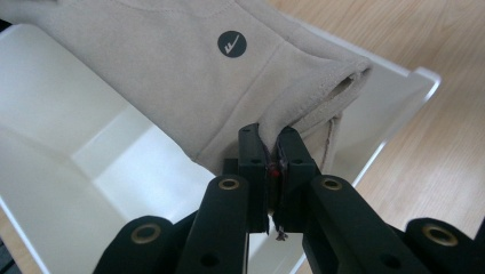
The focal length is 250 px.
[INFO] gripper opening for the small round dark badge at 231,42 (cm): 1.7
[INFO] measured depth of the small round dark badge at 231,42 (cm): 16.4
